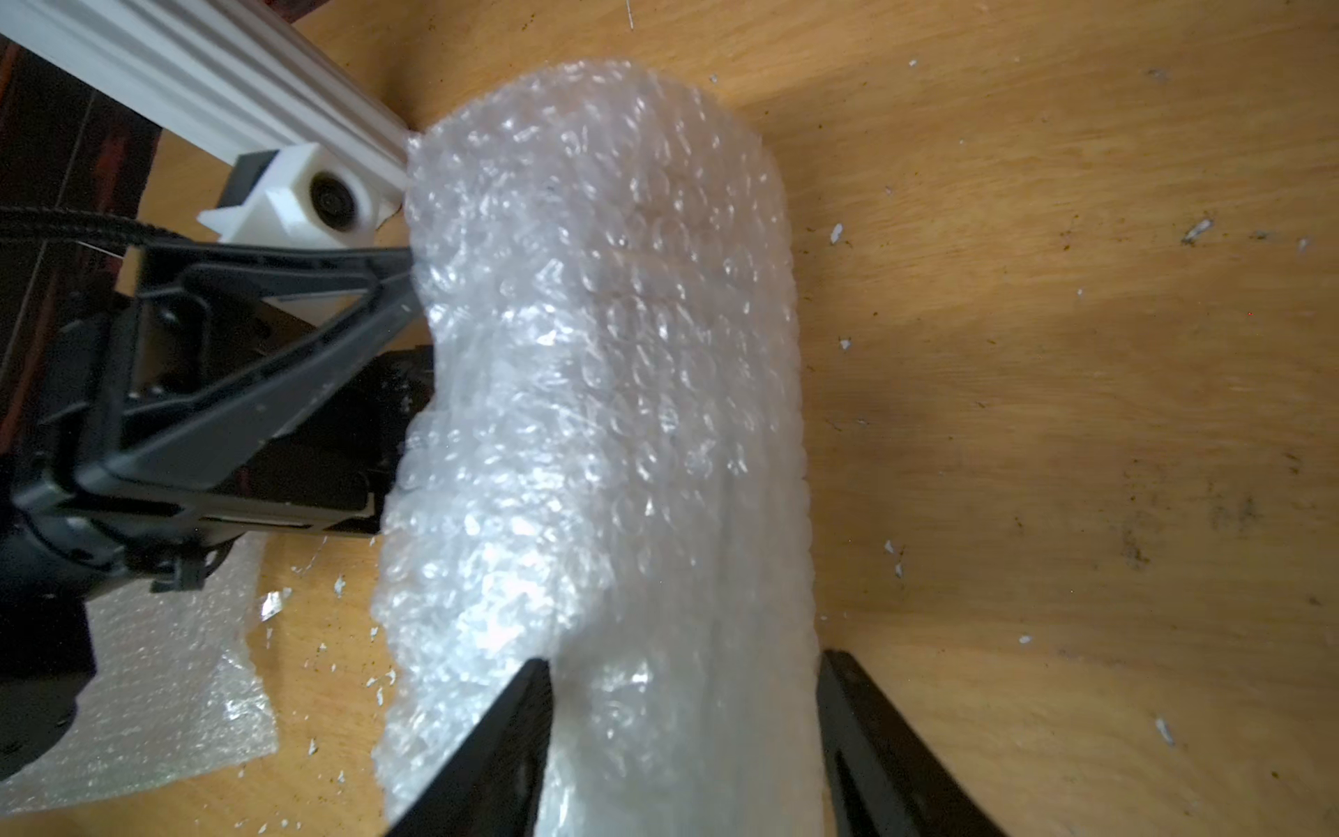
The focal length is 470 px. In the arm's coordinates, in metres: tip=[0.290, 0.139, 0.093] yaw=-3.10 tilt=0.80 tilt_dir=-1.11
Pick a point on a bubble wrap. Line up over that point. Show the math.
Bubble wrap: pixel (174, 719)
Spot straight below the gripper: (770, 622)
Gap right in the picture ~ -0.394 m
Gap up in the picture ~ -0.081 m
Picture right, in the arm's axes = (cos(yaw), sin(yaw)) = (cos(-3.10), sin(-3.10)) = (-0.999, -0.042)
Picture up, in the arm's axes = (-sin(yaw), cos(yaw)) = (0.042, -0.999)
Move = gap right * picture right + gap up * picture up = -0.394 * (-0.999, -0.042) + (-0.081) * (0.042, -0.999) = (0.390, 0.097) m
Goal = tip + move = (0.290, 0.139) + (0.390, 0.097) = (0.680, 0.236) m
Distance to move = sqrt(0.390**2 + 0.097**2) = 0.402 m
Already lined up (within 0.02 m)? 0.402 >= 0.02, so no
